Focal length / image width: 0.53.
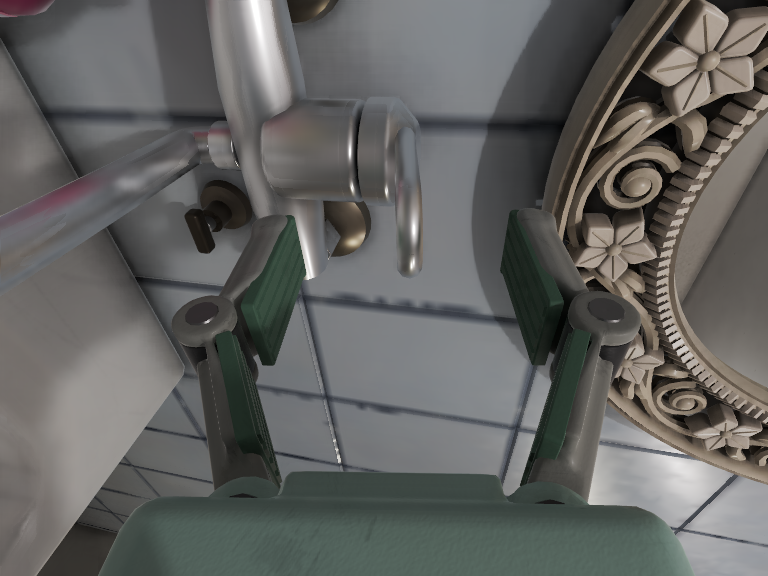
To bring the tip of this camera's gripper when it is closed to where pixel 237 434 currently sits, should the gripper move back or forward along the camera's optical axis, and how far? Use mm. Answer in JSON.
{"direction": "back", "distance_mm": 58}

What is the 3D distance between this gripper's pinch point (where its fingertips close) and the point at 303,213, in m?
0.10

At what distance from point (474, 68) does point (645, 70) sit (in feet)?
0.27

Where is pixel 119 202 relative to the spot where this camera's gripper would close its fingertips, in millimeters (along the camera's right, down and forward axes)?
(-106, -23, 23)

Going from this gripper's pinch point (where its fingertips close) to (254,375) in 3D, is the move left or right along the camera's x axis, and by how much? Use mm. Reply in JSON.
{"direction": "left", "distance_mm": 41}

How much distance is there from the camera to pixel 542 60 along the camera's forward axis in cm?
21.3

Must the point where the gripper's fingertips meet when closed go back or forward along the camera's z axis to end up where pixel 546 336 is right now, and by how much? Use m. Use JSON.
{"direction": "back", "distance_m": 0.029}

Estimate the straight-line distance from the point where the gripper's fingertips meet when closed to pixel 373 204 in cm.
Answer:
7.1

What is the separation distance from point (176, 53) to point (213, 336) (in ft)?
0.76

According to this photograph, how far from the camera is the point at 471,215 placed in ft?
0.91

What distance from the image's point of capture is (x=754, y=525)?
44.1 centimetres

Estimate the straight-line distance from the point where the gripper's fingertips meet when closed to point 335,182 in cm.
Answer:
7.0

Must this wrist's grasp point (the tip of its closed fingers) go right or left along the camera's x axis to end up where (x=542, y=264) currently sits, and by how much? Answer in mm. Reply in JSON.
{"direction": "right", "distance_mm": 36}

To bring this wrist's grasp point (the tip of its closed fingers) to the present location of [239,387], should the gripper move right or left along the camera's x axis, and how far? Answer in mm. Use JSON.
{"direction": "left", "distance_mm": 35}

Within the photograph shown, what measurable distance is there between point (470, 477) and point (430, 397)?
1.203ft

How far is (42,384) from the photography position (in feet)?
1.02

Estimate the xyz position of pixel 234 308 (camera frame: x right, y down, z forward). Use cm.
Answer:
(-3.7, 0.5, 10.4)

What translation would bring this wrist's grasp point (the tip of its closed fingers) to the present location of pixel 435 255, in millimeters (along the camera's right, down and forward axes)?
(32, -14, 168)

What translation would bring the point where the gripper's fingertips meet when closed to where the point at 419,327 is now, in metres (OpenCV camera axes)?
(0.025, 0.043, 0.220)

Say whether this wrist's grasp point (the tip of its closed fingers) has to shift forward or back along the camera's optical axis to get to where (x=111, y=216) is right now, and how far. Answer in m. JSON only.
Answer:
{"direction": "forward", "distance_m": 0.021}
